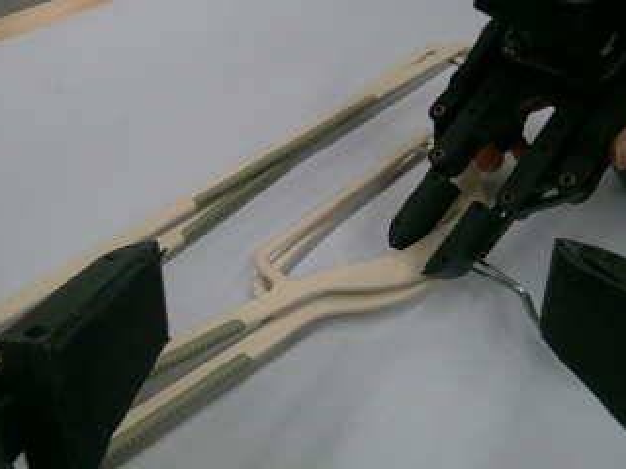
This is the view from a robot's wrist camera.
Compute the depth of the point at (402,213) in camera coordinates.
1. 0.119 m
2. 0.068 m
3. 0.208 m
3

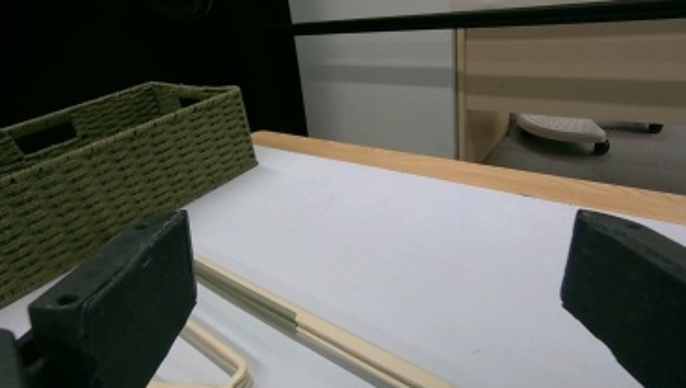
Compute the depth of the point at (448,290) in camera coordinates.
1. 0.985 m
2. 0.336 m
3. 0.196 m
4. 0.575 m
2

